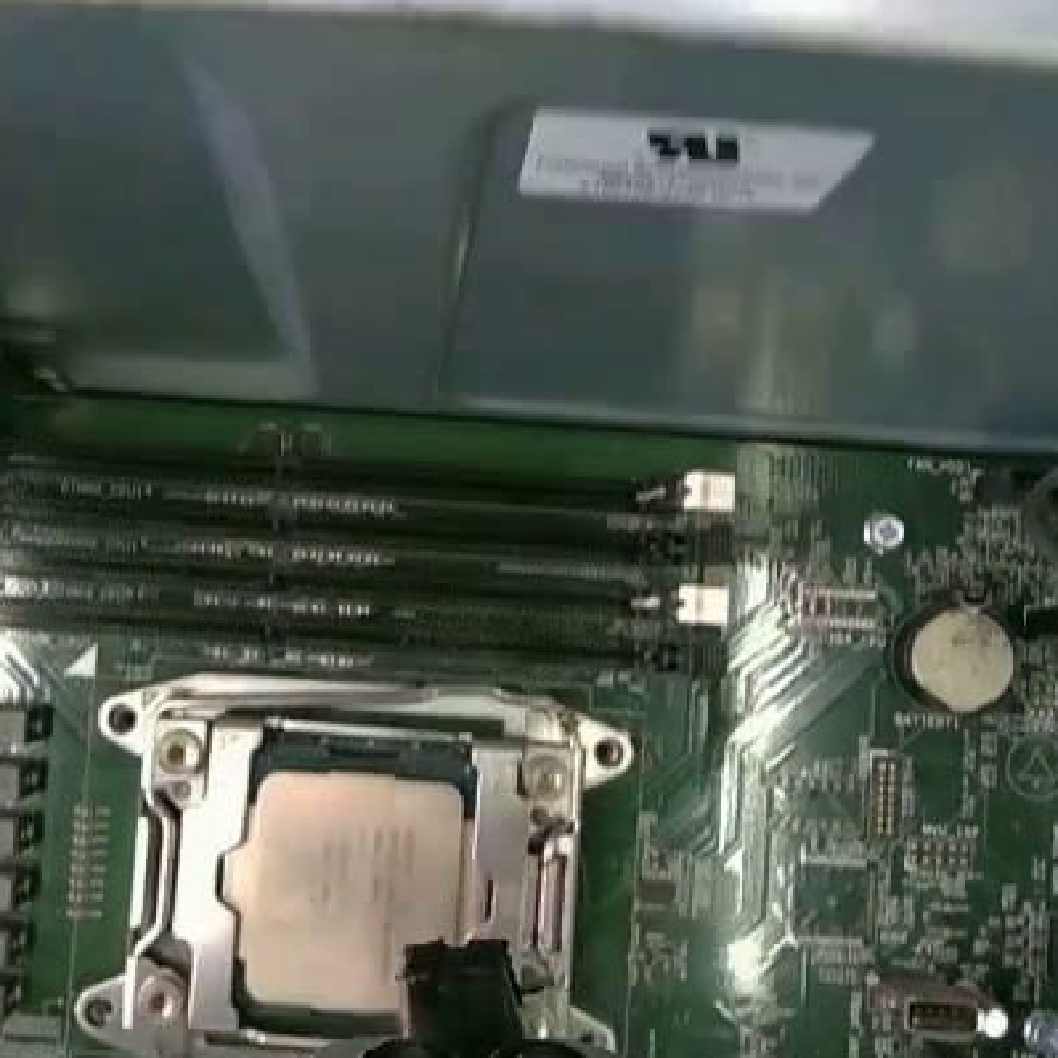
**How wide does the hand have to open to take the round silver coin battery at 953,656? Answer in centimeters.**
2cm

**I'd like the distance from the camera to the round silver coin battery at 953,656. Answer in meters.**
0.20m

